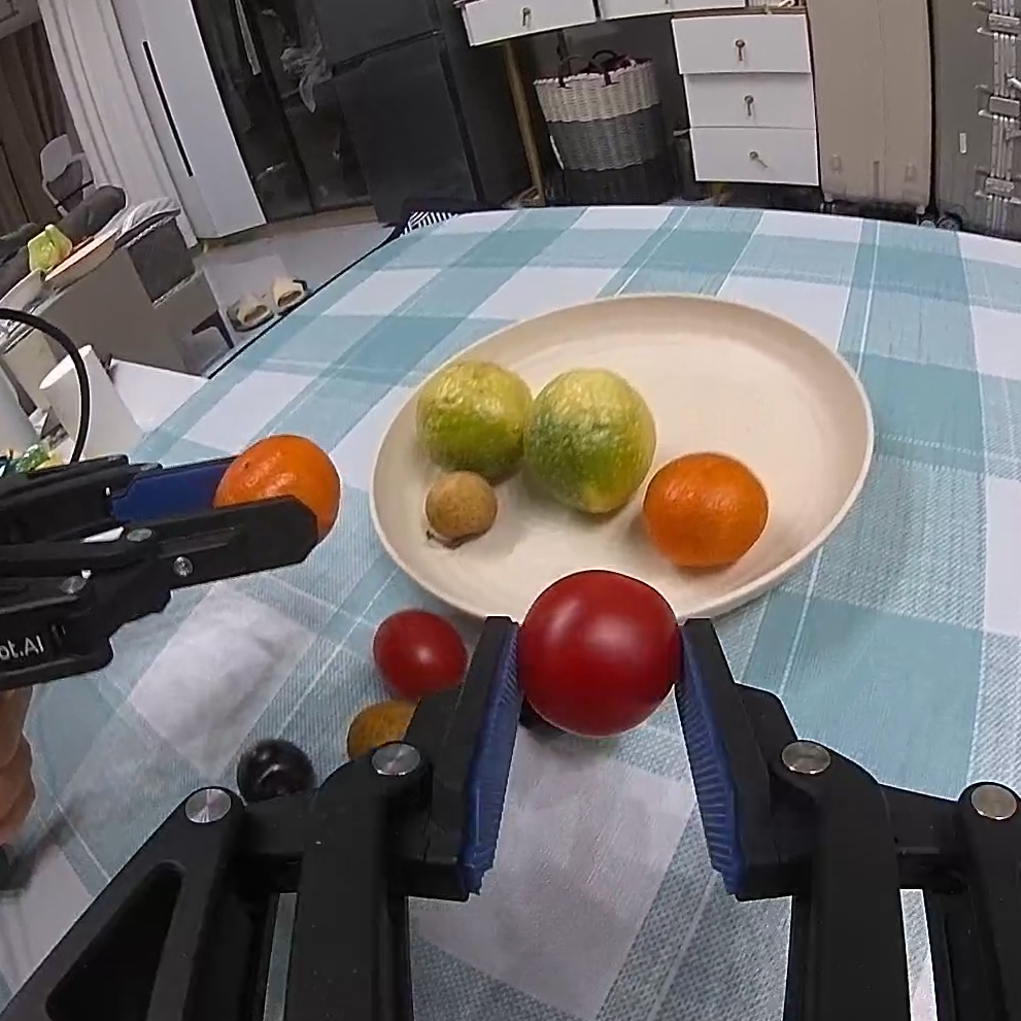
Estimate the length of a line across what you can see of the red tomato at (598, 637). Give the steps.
True size ≈ 3.3 cm
Edges: (598, 571), (598, 736)
Size in pixels = 736 - 571 = 165 px
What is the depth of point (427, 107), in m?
1.82
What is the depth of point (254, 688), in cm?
21.5
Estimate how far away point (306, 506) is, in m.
0.16
